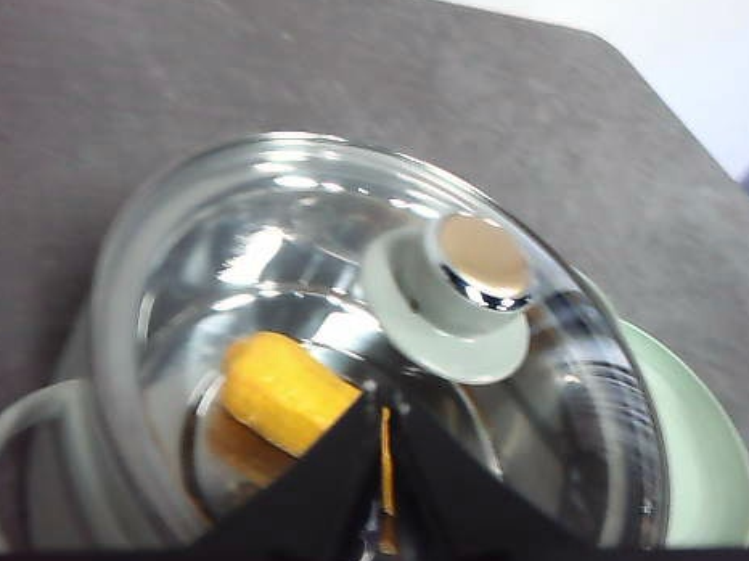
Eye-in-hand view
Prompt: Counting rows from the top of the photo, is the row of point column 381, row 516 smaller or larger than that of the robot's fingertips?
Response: larger

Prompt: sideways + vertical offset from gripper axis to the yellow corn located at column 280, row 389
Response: 44 millimetres to the left, then 86 millimetres down

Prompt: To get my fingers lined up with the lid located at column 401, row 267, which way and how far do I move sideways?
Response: 5 millimetres to the right

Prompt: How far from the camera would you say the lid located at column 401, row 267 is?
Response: roughly 263 millimetres

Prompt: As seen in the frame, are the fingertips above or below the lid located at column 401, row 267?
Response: below

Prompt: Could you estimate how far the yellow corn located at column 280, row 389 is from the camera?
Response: roughly 306 millimetres

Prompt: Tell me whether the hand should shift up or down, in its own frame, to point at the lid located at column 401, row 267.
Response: down

